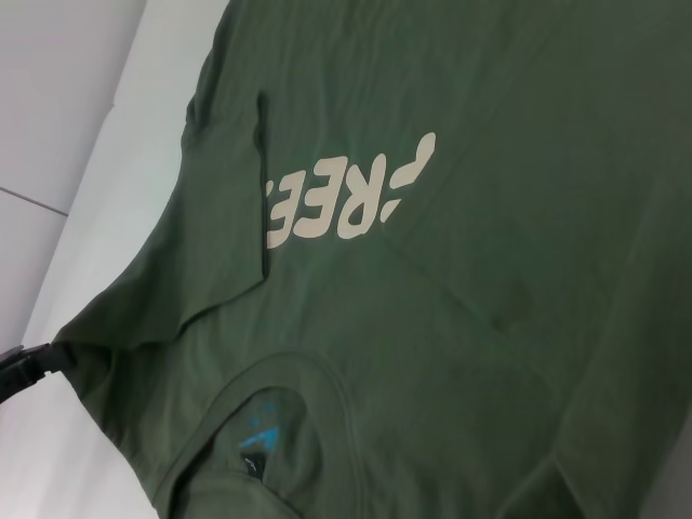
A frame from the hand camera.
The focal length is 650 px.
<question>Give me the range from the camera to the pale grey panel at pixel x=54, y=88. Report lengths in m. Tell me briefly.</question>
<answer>Approximately 0.891m.</answer>
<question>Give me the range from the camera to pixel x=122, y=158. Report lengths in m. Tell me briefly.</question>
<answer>Approximately 0.780m.</answer>
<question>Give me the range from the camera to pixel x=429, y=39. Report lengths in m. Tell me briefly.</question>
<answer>Approximately 0.371m.</answer>
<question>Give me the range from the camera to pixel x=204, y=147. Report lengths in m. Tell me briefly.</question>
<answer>Approximately 0.571m.</answer>
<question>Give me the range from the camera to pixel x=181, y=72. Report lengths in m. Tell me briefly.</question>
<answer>Approximately 0.719m.</answer>
